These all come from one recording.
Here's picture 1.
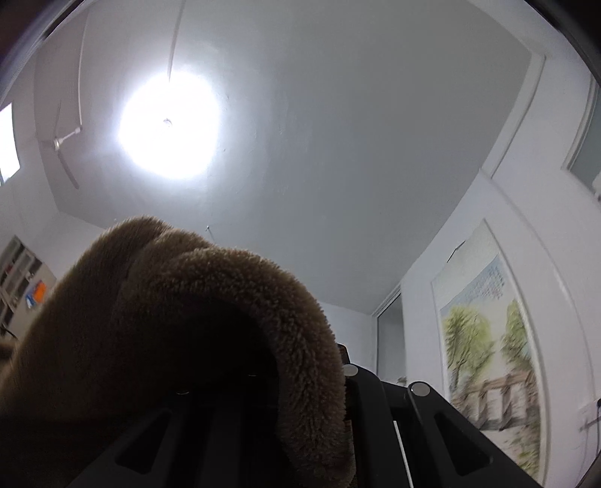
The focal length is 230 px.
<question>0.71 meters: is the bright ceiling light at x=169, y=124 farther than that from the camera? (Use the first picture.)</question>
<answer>yes</answer>
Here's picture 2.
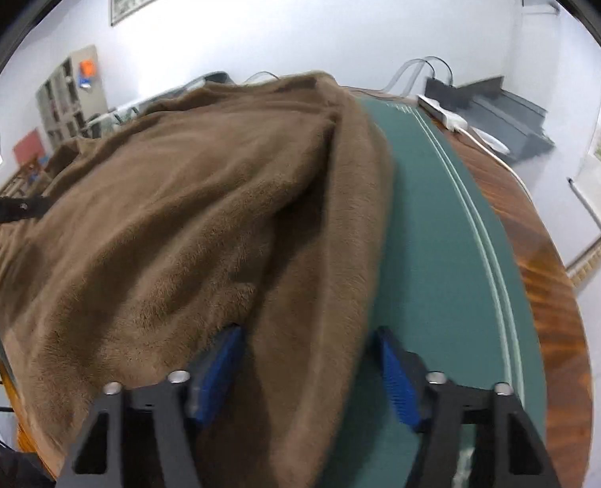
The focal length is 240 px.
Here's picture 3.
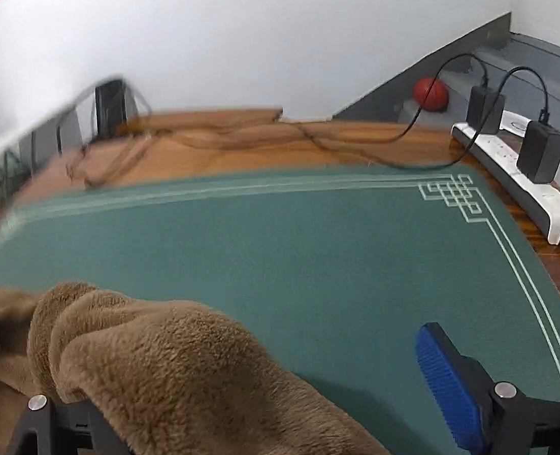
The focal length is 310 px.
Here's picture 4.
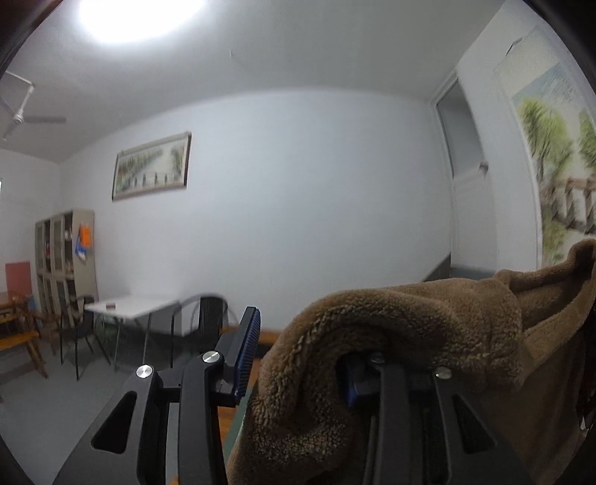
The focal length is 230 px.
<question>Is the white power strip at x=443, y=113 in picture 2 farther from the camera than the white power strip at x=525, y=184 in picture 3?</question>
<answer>yes</answer>
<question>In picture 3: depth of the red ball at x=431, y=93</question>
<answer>1.50 meters</answer>
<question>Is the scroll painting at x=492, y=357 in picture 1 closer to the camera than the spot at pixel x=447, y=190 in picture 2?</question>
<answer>no</answer>
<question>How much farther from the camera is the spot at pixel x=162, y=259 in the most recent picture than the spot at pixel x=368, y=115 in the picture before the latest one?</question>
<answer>0.42 meters</answer>
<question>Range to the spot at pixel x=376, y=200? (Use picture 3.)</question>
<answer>0.31 meters</answer>
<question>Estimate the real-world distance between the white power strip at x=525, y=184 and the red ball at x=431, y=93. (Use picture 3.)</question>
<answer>1.53 meters</answer>
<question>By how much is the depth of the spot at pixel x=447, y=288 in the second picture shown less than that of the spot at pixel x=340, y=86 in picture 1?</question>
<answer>1.03 meters</answer>
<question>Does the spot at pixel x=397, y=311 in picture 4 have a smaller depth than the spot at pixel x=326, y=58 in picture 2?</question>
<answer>yes</answer>
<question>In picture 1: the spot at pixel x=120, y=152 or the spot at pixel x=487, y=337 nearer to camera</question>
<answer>the spot at pixel x=487, y=337</answer>
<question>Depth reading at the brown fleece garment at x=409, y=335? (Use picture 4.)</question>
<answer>0.07 meters</answer>
